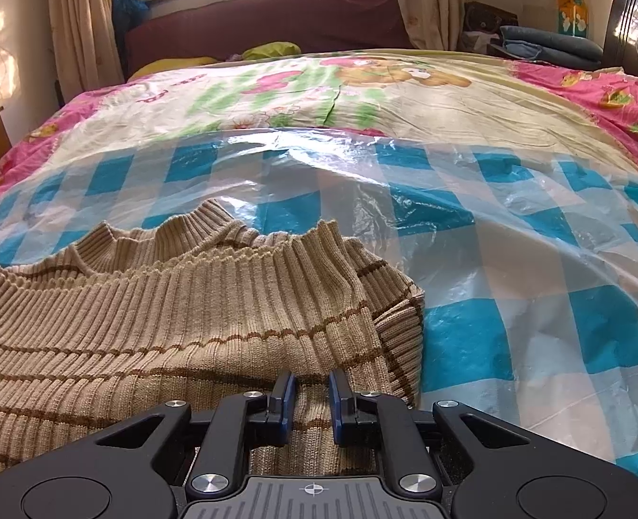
1. Estimate how far from the lens pixel <312, 253> is. A rough figure will do.
22 centimeters
2. Camera-to-pixel <255, 205> range? A rough figure will do.
29 centimeters
3. What distance is pixel <438, 23> from the camera at? A rough figure will do.
141 centimeters
4. Give me the depth of pixel <515, 383>. A rough figure will do.
16 centimeters
5. How far into the scene is pixel <62, 428>, counting from the camera? A rough figure will do.
13 centimeters
6. If I drew a straight line from pixel <327, 234> to pixel <417, 430>, how long would it be? A rough figure will do.
17 centimeters
7. Given pixel <417, 430> and pixel <327, 234>, return the one farther from the camera.
Pixel <327, 234>
